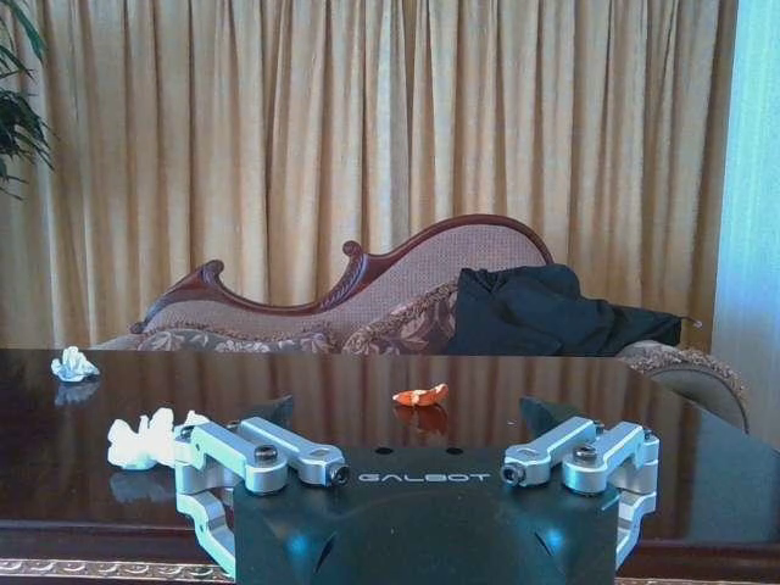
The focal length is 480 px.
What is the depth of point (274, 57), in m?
2.295
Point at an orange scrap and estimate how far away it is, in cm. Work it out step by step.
Location: (421, 395)
Edge pixels: (396, 403), (447, 392)
Size in pixels = sqrt((447 - 396)^2 + (403 - 392)^2) = 52 px
Physical size ≈ 5.6 cm
Distance = focal length * physical size / size in pixels = 480 * 5.6 / 52 = 51.7 cm
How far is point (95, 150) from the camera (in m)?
2.330
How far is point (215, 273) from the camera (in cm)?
190.0
